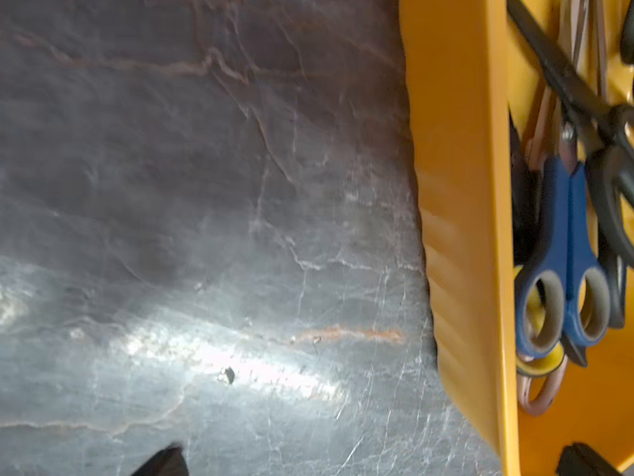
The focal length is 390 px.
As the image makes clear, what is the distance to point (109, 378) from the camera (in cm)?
14.7

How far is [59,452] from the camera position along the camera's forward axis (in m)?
0.148

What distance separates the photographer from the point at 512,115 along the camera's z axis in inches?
6.18

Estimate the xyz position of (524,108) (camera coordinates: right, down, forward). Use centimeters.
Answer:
(9.5, -5.5, 16.6)

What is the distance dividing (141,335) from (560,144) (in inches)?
7.04

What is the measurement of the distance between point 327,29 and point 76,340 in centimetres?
13.1

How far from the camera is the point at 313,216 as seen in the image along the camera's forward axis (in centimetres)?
15.6

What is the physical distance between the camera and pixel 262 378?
0.545 feet

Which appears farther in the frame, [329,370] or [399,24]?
[329,370]

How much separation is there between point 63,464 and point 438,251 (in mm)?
154

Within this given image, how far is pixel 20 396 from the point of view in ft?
0.459

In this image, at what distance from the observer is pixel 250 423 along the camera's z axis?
169 mm

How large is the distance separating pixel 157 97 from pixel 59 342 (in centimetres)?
8.1

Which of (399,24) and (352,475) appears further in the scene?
(352,475)

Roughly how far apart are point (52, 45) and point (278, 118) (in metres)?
0.064

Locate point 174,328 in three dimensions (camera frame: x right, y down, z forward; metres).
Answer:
(-0.050, 0.031, 0.150)

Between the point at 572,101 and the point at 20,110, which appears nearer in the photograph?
the point at 20,110

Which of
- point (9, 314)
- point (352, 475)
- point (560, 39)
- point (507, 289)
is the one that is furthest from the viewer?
point (352, 475)

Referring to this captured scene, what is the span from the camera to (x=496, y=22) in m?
0.088

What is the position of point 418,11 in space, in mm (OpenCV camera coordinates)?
(34, -70, 126)

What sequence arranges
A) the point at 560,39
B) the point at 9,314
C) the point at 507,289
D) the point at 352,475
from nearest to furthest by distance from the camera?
the point at 507,289, the point at 9,314, the point at 560,39, the point at 352,475

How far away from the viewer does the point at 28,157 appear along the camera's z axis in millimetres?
125

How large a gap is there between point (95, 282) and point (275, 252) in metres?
0.059
